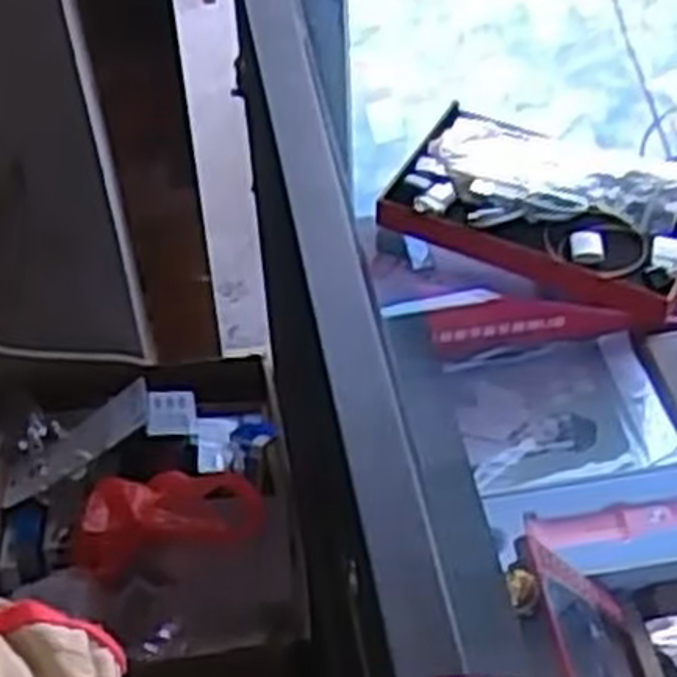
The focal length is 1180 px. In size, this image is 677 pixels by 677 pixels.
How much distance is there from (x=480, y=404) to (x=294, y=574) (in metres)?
0.357

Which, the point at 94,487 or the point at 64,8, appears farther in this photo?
the point at 94,487

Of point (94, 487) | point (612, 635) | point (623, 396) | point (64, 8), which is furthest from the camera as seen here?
point (94, 487)

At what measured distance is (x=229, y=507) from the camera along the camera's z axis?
1.248m

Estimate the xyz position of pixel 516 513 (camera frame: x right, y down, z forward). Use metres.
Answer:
(0.123, 0.122, 0.820)

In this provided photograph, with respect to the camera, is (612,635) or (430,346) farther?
(430,346)

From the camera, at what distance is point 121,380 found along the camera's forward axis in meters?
1.338

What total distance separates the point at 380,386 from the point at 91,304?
0.705 m

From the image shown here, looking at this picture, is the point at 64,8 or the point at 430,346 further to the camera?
the point at 64,8

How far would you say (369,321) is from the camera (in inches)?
25.32

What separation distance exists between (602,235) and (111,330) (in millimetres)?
730

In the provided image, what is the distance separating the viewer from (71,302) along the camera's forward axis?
4.062 ft

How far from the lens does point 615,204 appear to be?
69.8 centimetres

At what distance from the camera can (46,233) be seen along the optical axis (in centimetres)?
116.0

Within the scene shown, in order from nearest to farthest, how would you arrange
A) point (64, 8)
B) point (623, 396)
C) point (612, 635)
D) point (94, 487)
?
point (612, 635) < point (623, 396) < point (64, 8) < point (94, 487)

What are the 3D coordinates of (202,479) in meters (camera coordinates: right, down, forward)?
(-0.145, 0.150, 1.242)

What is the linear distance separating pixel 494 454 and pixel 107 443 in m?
0.540

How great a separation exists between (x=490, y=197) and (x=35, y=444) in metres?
0.748

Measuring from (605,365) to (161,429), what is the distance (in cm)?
55.1

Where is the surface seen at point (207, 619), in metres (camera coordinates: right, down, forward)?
(-0.137, 0.292, 1.205)

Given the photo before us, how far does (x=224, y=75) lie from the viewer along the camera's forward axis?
7.558 ft

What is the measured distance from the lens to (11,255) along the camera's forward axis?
1.154 meters

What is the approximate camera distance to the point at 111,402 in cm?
131.9
